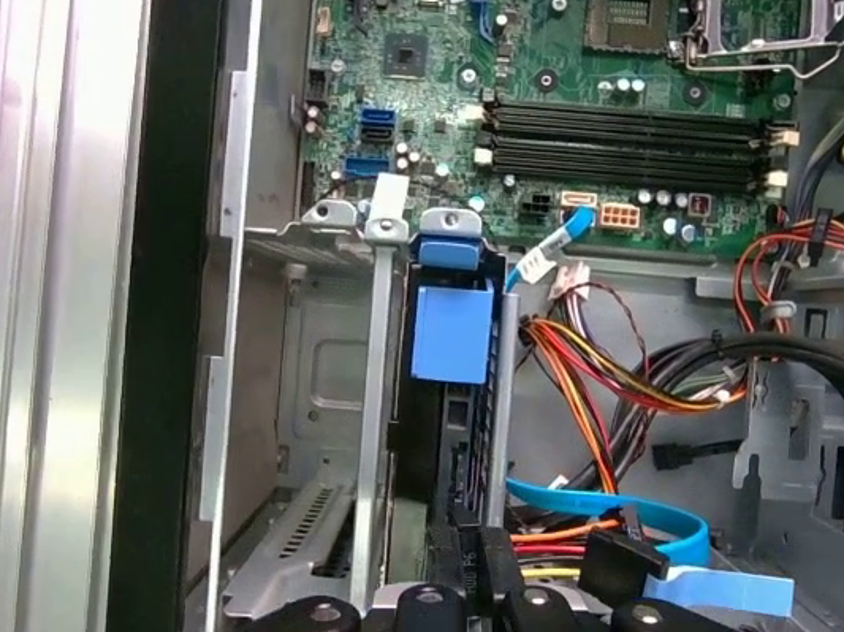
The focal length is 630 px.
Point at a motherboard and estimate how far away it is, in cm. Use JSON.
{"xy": [504, 67], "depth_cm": 31.9}
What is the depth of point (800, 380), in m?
0.27
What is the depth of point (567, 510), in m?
0.22
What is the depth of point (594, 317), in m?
0.33
